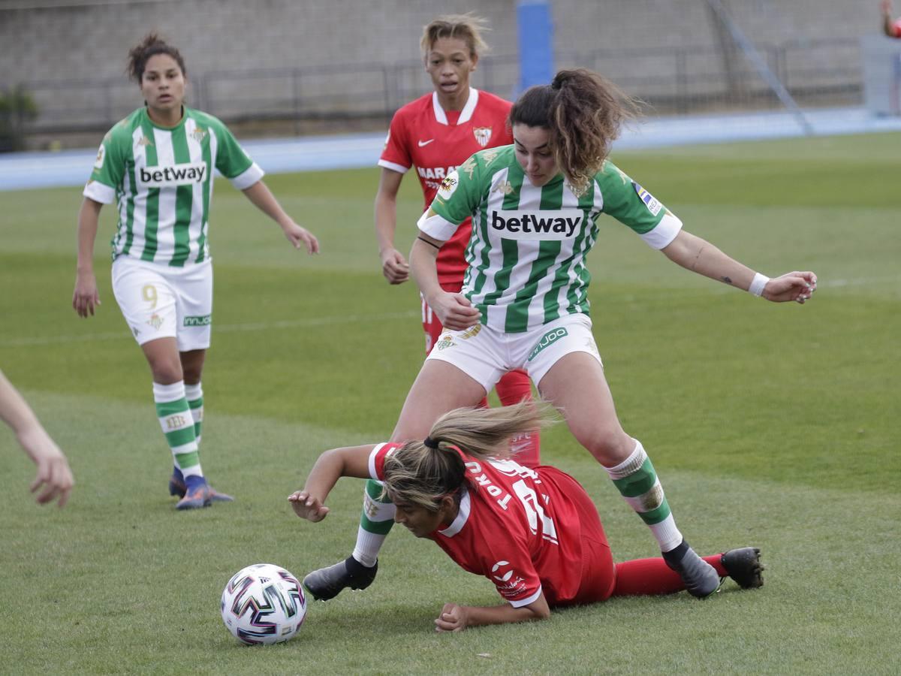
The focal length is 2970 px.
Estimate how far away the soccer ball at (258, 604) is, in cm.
950.8
